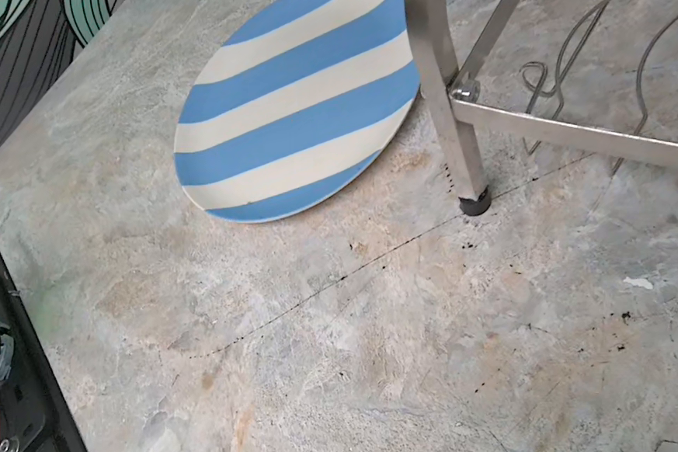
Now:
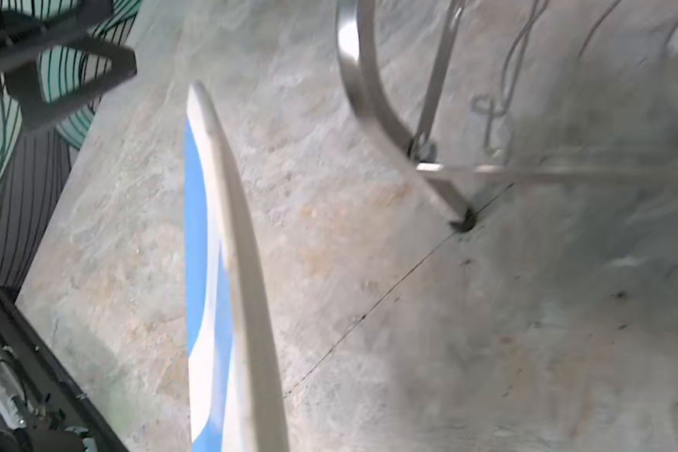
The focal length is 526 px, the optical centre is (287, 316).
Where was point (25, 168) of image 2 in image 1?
[22, 45]
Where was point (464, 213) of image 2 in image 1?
[480, 192]
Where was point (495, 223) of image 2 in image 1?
[509, 213]
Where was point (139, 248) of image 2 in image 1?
[120, 157]
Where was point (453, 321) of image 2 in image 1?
[439, 303]
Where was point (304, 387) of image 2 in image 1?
[259, 336]
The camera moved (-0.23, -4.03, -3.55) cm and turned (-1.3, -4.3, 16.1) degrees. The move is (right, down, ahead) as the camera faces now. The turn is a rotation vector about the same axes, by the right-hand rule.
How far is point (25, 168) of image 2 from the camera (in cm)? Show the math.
Same point in image 1: (22, 45)
Lens distortion: small, but non-square pixels can throw off triangulation
Depth ≈ 64.9 cm
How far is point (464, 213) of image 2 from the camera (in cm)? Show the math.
Same point in image 1: (480, 192)
Lens distortion: small, but non-square pixels can throw off triangulation
Depth ≈ 30.6 cm
